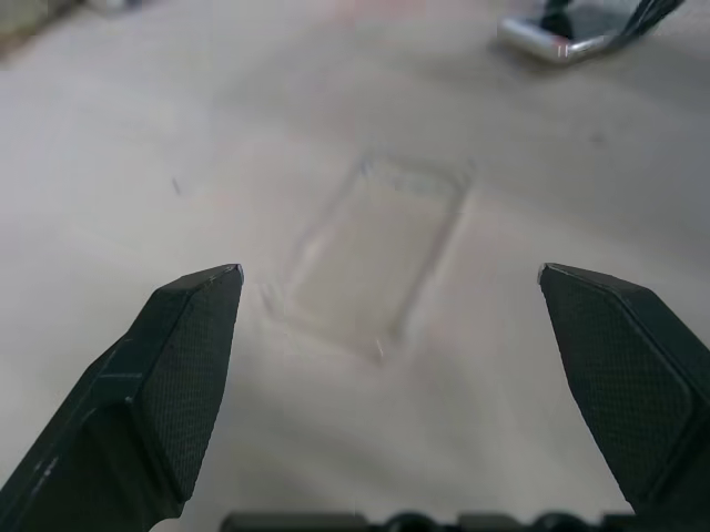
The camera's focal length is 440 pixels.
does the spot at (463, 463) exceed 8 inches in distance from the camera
no
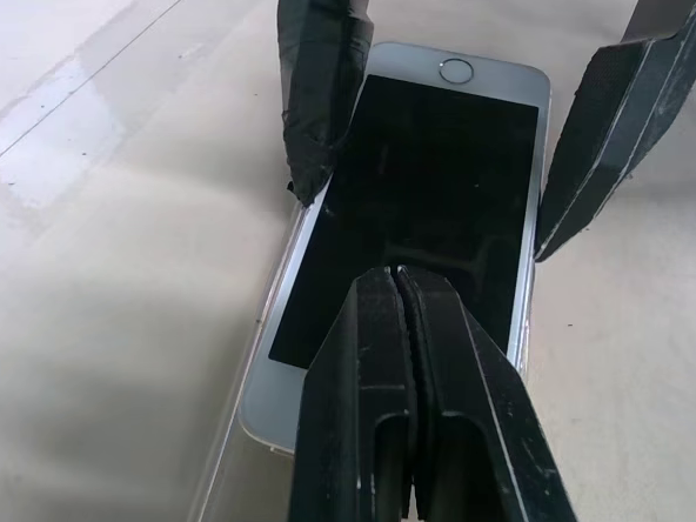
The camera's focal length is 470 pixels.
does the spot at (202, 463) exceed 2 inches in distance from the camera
yes
